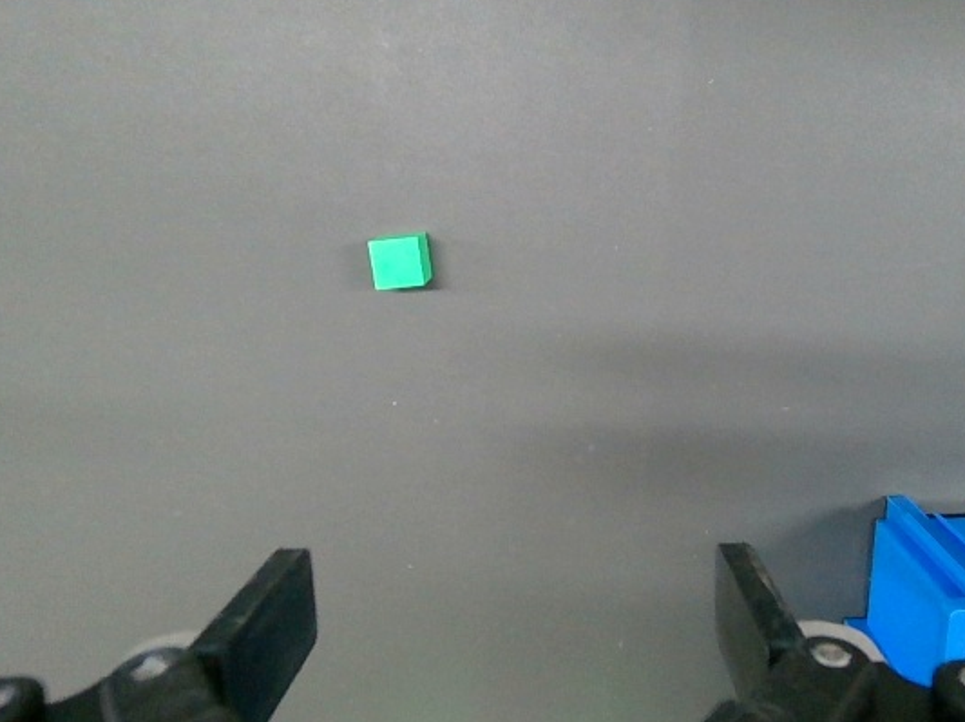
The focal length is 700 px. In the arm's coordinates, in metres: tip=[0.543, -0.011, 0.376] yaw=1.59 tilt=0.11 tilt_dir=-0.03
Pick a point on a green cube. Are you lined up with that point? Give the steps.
Green cube: pixel (401, 257)
Where the gripper would land: (550, 310)
Gap right in the image ≈ -0.104 m
Gap up in the image ≈ 0.046 m
Image right, in the arm's axes = (cos(yaw), sin(yaw)) = (cos(1.59), sin(1.59)) = (-0.019, 1.000)
Image up, in the arm's axes = (-sin(yaw), cos(yaw)) = (-1.000, -0.019)
Move = gap right × image right + gap up × image up = -0.104 × (-0.019, 1.000) + 0.046 × (-1.000, -0.019) = (-0.044, -0.105) m
Goal = tip + move = (0.543, -0.011) + (-0.044, -0.105) = (0.499, -0.116) m
Length of the move = √((-0.044)² + (-0.105)²) = 0.114 m
Lined up (within 0.02 m)? 0.114 ≥ 0.02, so no
